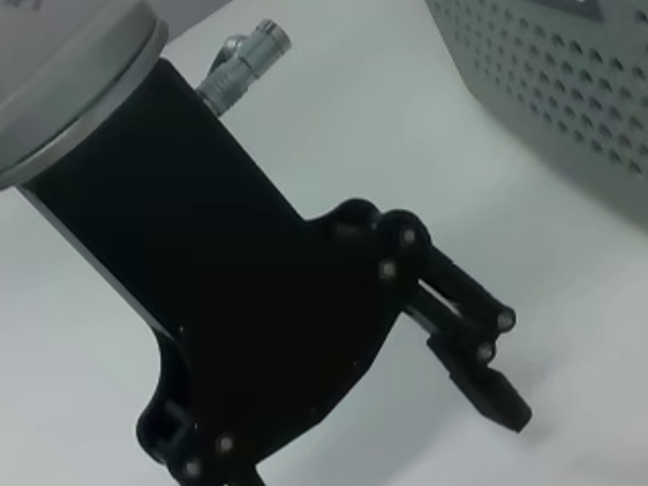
If I'm looking through this camera, how far away is point column 588, row 232? Round it. Answer: approximately 43 cm
Is point column 118, row 35 less than 10 cm from the camera? Return a boolean. Answer: false
distance point column 543, row 23 and point column 586, row 153
Round it. Answer: approximately 5 cm
Could you tell me how far apart point column 49, row 45 and point column 588, row 232 really are? Round it. Answer: approximately 25 cm
How far does the camera sit from point column 191, row 387? Round it. Answer: approximately 28 cm
What's the distance to point column 543, row 23 from the camera position? Round it. Answer: approximately 38 cm
Is point column 586, row 153 less than 60 cm away from where the picture was taken? Return a boolean. Answer: true
Is the gap between the camera and point column 228, row 27 smaller than 100 cm? Return a boolean. Answer: true
